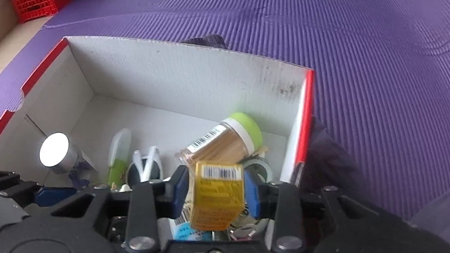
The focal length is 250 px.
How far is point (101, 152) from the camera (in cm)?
28.3
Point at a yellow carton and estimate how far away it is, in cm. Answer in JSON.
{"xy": [219, 184], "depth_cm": 12.5}
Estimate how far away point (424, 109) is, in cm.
29.6
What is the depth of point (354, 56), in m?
0.384
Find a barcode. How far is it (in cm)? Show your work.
Pixel: (219, 128)
Edge pixels: (189, 150), (223, 126)
Apparent size = sqrt((223 - 189)**2 + (150 - 126)**2) = 42 px
Actual size ~ 4.1 cm
Depth = focal length * actual size / apparent size = 250 * 4.1 / 42 = 24.4 cm
